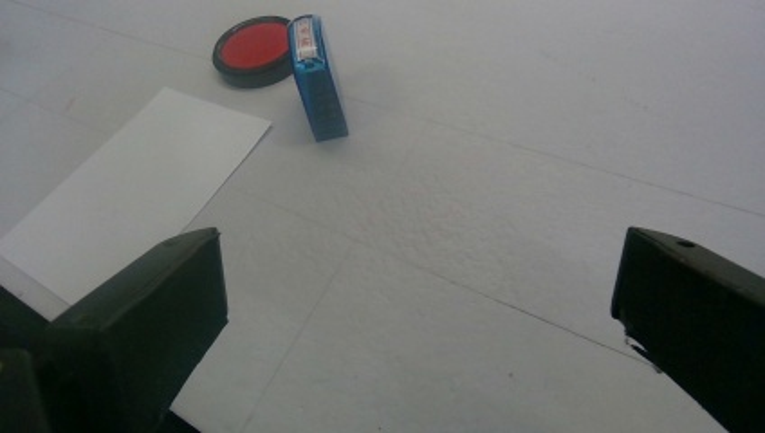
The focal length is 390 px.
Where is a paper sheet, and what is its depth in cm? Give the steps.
Location: (139, 190)
Opposite edges: (39, 283), (227, 109)
Apparent size = sqrt((227 - 39)**2 + (283 - 109)**2) = 256 px
Physical size ~ 15.0 cm
Distance = focal length * physical size / apparent size = 390 * 15.0 / 256 = 22.9 cm
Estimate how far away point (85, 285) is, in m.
0.213
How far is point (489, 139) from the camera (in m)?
0.230
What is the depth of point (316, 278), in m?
0.198
